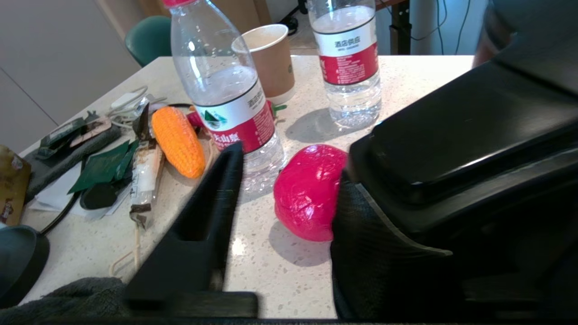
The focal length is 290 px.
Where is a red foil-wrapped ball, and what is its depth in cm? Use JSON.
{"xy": [309, 192], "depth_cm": 22.1}
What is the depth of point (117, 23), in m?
1.715
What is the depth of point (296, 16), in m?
2.927
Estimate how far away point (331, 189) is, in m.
0.222
